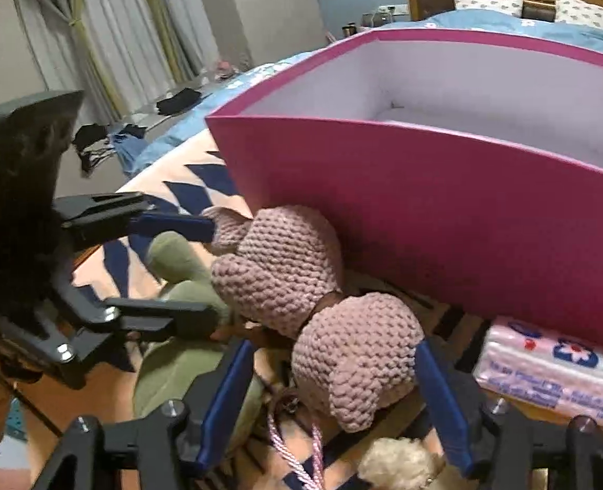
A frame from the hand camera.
Say which is more distant from the camera: point x=209, y=296 or point x=223, y=60.
A) point x=209, y=296
B) point x=223, y=60

B

13 feet — is point x=103, y=51 closer than that to the camera?
A) No
B) Yes

B

Point x=94, y=109 is how far from the camera?
A) 4.2 feet
B) 6.0 feet
C) 8.5 feet

B

What's the range from the camera to point x=65, y=285?
A) 0.3 feet
B) 0.6 feet
C) 0.4 feet

C

If I'm looking through this camera, how far away is point x=234, y=75?
A) 7.6 feet
B) 12.7 feet
C) 4.5 feet
D) 21.5 feet

A

